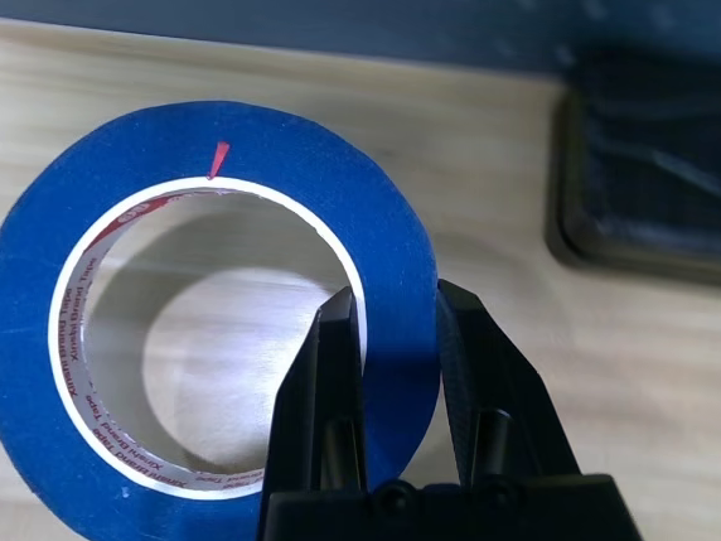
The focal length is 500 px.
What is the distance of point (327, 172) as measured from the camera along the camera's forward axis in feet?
0.41

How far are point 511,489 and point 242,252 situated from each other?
15.0 centimetres

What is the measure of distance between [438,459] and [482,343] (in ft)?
0.28

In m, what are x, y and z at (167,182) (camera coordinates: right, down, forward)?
(-0.048, -0.022, 0.124)

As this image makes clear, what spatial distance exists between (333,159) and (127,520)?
0.10 metres

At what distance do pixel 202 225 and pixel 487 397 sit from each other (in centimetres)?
14.3

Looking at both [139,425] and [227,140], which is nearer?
[227,140]

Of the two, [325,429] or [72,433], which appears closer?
[325,429]

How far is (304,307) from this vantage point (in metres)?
0.19

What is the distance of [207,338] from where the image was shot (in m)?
0.18

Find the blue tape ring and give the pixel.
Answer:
[401,349]

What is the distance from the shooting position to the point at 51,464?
123 millimetres

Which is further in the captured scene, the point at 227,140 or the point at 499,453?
the point at 227,140

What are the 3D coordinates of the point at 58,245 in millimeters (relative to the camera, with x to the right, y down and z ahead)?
(-74, -6, 122)

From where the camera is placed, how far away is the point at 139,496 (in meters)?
0.12

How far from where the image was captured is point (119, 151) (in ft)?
0.41

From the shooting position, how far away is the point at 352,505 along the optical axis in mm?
64

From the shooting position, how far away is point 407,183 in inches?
8.02
